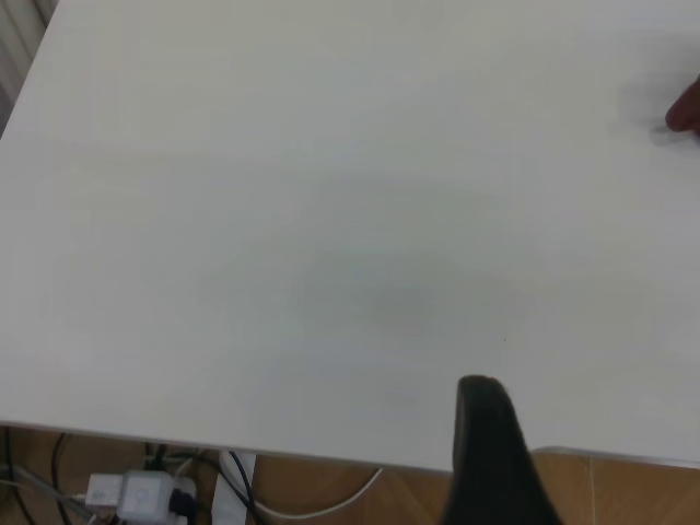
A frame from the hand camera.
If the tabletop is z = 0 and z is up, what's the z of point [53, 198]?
About 0.000 metres
